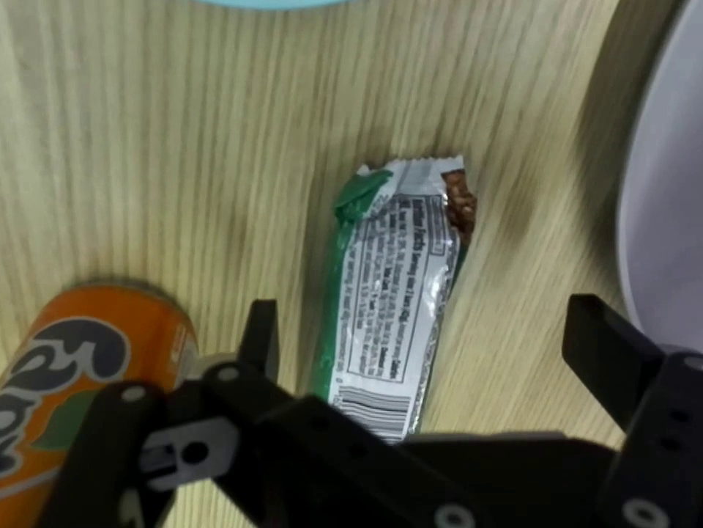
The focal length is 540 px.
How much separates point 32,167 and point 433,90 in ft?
0.40

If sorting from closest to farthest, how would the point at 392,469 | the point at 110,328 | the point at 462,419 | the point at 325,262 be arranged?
the point at 392,469, the point at 110,328, the point at 325,262, the point at 462,419

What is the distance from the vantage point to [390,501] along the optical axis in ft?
0.24

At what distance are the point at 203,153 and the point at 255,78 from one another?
0.03 meters

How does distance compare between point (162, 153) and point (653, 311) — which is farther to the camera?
point (653, 311)

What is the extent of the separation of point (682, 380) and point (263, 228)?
0.390ft

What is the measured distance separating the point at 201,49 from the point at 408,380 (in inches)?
4.55

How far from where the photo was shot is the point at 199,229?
17.2cm

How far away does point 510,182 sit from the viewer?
0.17 meters

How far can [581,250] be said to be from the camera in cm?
18.8

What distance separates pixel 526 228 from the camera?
0.594 ft

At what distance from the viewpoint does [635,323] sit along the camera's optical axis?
0.19 meters

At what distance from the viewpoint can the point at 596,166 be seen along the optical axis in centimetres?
17.1

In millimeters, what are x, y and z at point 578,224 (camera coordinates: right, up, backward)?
(75, 13, -182)

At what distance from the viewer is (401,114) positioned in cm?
15.8

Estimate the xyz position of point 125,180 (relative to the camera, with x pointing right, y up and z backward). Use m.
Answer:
(-0.070, 0.026, -0.161)

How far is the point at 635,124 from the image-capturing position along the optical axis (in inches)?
6.01

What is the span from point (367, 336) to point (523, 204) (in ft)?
0.22

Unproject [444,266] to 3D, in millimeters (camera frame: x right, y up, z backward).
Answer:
(27, -1, -157)

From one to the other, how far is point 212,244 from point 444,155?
0.08 m

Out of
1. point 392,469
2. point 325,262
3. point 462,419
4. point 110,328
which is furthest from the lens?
point 462,419

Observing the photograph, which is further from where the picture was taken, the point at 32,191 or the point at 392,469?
the point at 32,191

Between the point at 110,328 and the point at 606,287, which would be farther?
the point at 606,287
